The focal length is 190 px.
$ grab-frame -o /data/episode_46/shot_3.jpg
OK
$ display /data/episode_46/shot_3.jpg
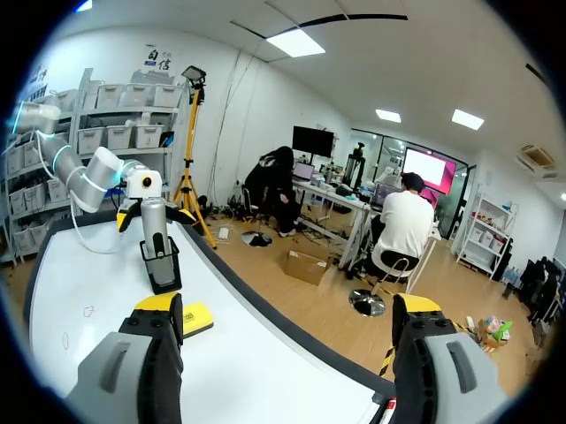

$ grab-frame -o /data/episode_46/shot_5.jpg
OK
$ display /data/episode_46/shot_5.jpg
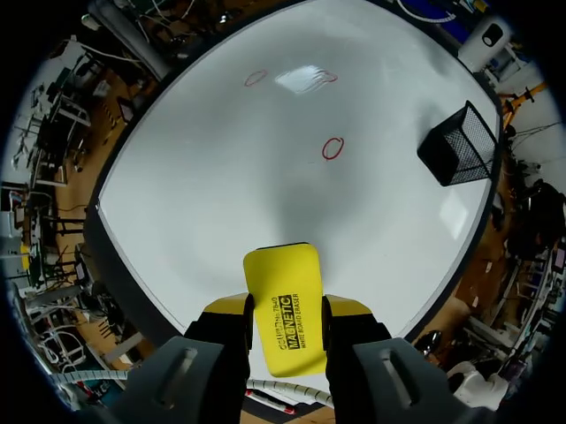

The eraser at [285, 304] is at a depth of 10 centimeters.
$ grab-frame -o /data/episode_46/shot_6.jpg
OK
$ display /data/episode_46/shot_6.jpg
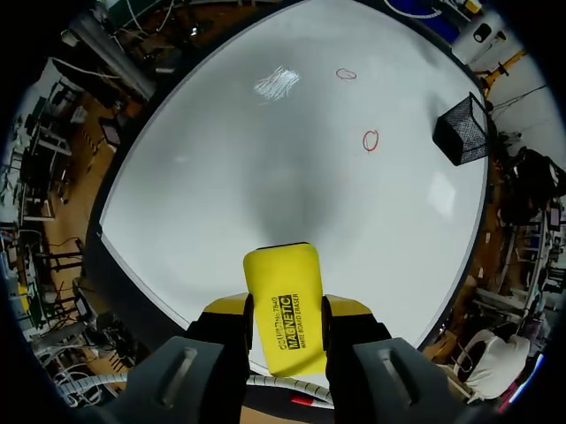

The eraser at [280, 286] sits 10 centimeters from the camera.
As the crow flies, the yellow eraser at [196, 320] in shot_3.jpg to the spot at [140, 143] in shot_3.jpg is 179 centimeters.
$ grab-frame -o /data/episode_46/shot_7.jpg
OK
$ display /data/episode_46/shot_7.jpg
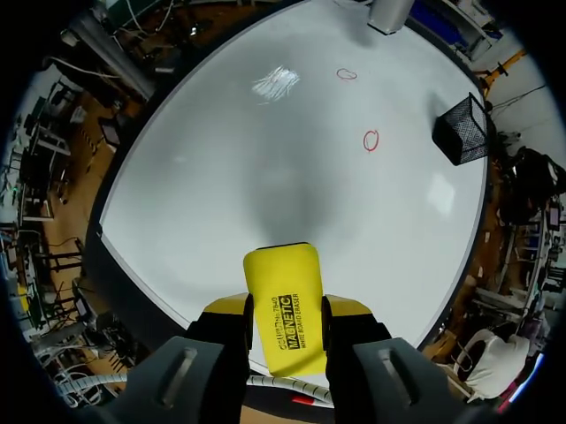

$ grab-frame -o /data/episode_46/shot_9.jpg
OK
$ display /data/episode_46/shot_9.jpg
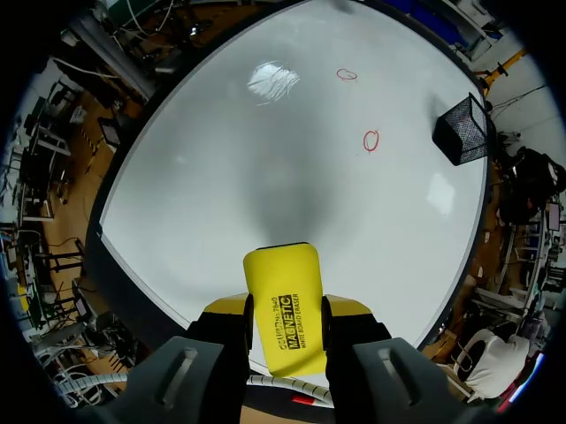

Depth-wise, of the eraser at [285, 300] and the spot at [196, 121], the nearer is the eraser at [285, 300].
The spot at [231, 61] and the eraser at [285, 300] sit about 34 centimeters from each other.
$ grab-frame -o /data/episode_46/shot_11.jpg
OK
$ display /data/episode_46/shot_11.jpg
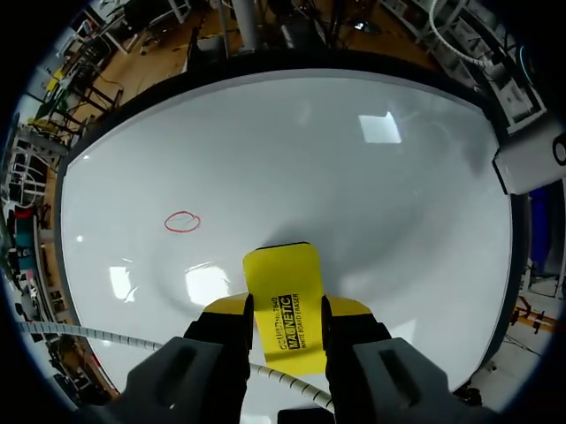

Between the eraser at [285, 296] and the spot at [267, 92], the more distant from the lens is the spot at [267, 92].
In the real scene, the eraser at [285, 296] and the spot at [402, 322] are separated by 14 centimeters, point to point.
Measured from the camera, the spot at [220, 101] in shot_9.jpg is 22 centimeters away.
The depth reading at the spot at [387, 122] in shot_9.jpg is 22 centimeters.
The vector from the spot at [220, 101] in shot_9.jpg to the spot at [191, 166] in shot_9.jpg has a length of 10 centimeters.
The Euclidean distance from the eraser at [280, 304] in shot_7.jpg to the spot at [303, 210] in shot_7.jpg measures 12 centimeters.
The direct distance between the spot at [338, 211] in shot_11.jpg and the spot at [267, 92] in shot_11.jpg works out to 14 centimeters.
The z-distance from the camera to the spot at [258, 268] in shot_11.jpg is 10 centimeters.
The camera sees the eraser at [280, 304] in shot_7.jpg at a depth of 10 centimeters.
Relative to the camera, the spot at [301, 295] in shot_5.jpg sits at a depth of 10 centimeters.
